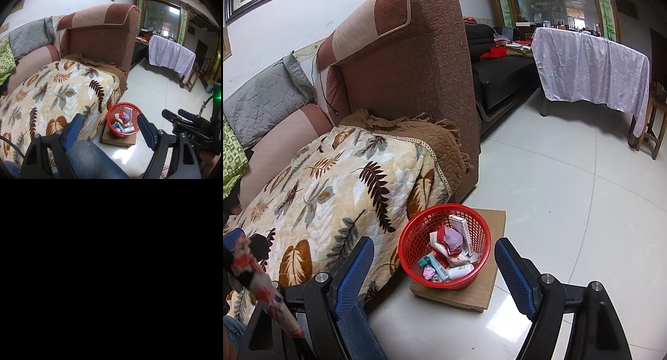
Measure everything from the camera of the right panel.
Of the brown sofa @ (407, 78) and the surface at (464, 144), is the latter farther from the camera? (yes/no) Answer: yes
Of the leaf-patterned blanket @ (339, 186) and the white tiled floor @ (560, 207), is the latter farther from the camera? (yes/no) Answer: yes
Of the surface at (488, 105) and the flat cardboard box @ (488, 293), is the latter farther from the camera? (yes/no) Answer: no
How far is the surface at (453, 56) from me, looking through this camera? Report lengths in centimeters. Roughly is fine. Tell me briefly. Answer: The surface at (453, 56) appears at a camera distance of 48 centimeters.
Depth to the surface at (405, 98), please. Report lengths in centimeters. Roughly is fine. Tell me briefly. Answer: The camera is separated from the surface at (405, 98) by 61 centimeters.
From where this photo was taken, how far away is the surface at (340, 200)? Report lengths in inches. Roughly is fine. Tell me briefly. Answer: From where the picture was taken, the surface at (340, 200) is about 16 inches away.
